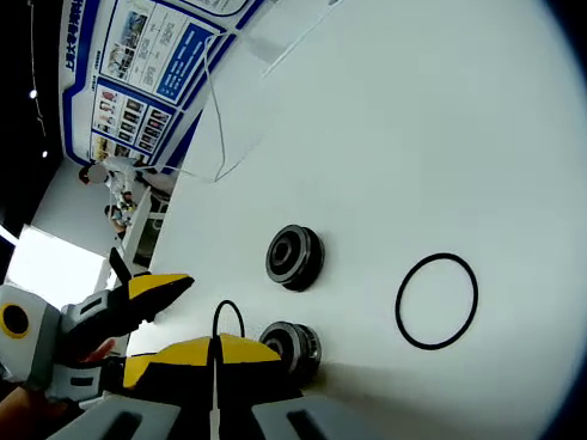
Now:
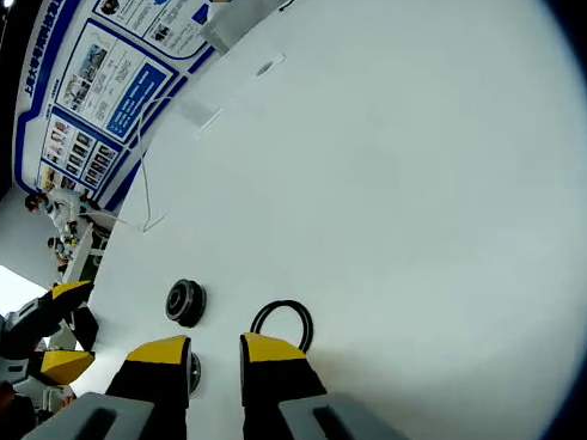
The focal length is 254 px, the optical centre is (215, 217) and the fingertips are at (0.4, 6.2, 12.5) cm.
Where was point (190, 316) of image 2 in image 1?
[305, 275]
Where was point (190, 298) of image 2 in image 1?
[308, 250]
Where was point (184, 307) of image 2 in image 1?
[299, 264]
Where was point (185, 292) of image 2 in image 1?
[299, 242]
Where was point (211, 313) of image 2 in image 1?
[332, 271]
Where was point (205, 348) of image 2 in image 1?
[325, 318]
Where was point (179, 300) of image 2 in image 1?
[291, 254]
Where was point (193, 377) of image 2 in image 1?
[312, 358]
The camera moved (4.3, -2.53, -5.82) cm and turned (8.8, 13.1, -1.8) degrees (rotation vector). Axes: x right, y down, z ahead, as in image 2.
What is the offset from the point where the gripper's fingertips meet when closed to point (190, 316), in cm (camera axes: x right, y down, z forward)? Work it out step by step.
Same point in image 1: (305, 275)
Lens distortion: too large to triangulate
Depth by eye ≈ 21.0 cm
Right of the camera ≈ -2.2 cm
Down from the camera ≈ 8.7 cm
From the fingertips = (right, down, depth) - fingertips = (-2.2, 8.7, 21.0) - (0.4, 6.2, 12.5) = (-2.6, 2.5, 8.5) cm
If I closed now, would that point be between the fingertips? no
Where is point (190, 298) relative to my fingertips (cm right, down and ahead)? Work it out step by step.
Same point in image 1: (308, 250)
Lens distortion: too large to triangulate
Depth by eye ≈ 21.1 cm
Right of the camera ≈ -2.1 cm
Down from the camera ≈ 7.0 cm
From the fingertips = (right, down, depth) - fingertips = (-2.1, 7.0, 21.1) - (0.4, 6.2, 12.5) = (-2.5, 0.8, 8.6) cm
If I closed now, would that point be between the fingertips? no
